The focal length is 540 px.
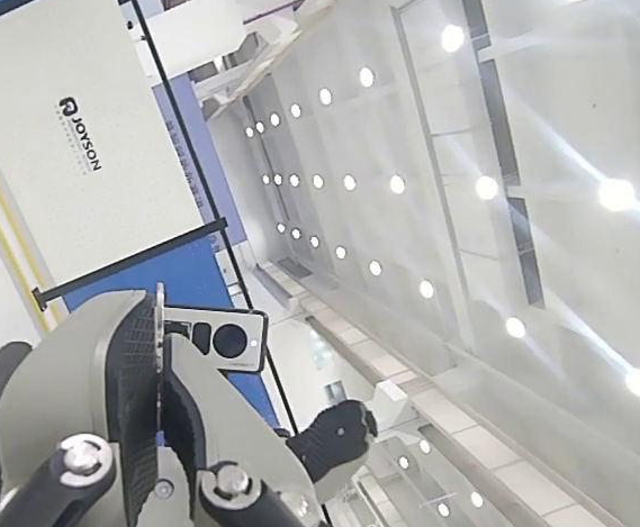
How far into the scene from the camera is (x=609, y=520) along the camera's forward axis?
5.307 meters

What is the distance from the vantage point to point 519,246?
568.2 cm

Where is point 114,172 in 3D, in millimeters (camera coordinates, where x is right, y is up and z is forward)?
(-1084, 507, 2828)

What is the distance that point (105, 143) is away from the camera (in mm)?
2784

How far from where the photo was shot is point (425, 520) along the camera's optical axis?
6.986 metres

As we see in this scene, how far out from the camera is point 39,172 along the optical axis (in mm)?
2723

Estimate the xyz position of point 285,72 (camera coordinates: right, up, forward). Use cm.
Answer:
(-52.9, 273.7, 833.8)

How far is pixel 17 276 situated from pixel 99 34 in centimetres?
135.2

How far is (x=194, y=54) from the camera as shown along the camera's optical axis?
6.182 metres

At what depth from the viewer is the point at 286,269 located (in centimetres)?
906.3

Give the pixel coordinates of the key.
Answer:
(161, 326)

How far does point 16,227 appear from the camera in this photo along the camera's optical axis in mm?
2747
